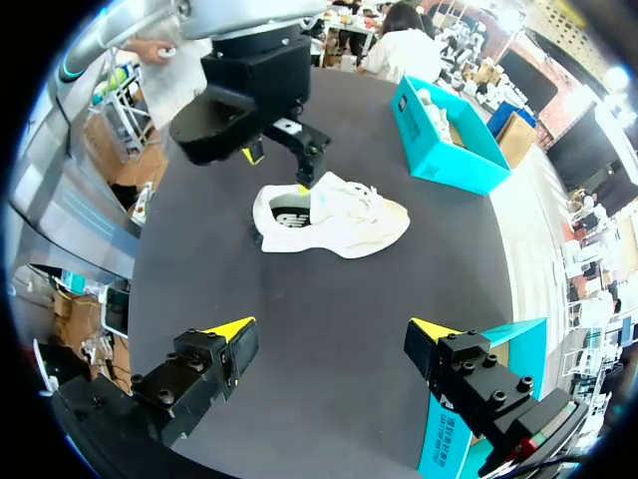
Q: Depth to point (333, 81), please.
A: 62.1 cm
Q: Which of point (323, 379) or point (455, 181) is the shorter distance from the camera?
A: point (323, 379)
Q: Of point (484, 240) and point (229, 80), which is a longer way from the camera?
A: point (484, 240)
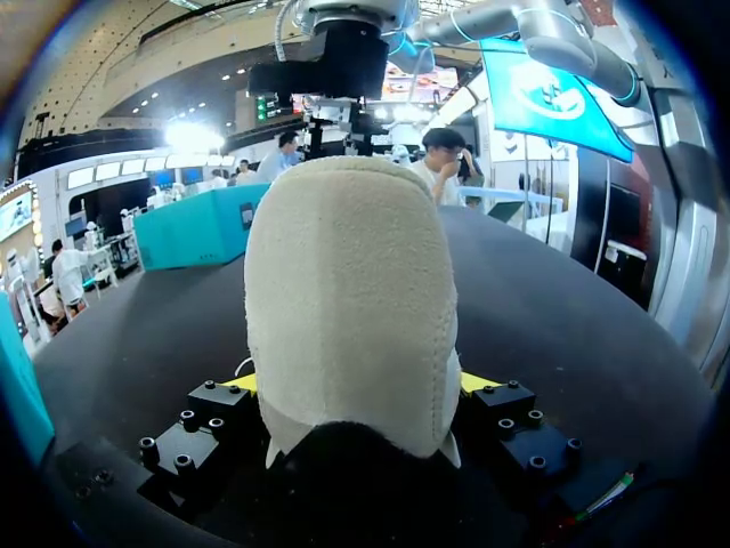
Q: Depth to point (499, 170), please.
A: 360.7 cm
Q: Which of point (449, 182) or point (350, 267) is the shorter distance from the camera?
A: point (350, 267)
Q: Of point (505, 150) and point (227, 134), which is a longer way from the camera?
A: point (227, 134)
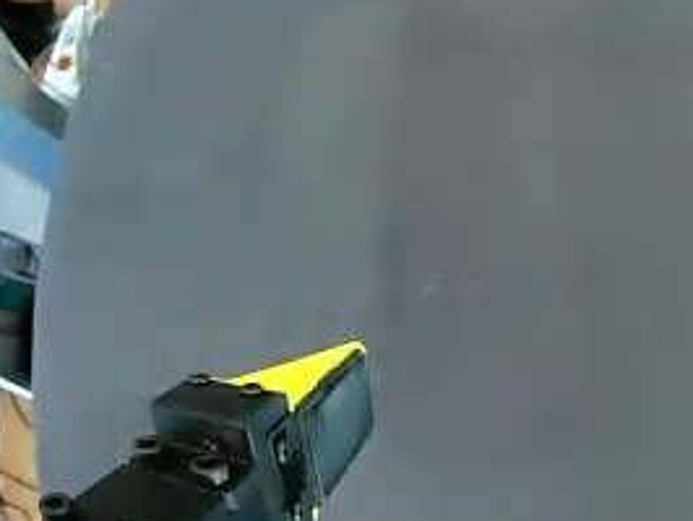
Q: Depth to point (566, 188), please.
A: 35.7 cm
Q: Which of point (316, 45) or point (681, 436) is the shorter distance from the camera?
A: point (681, 436)
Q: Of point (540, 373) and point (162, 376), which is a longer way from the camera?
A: point (162, 376)
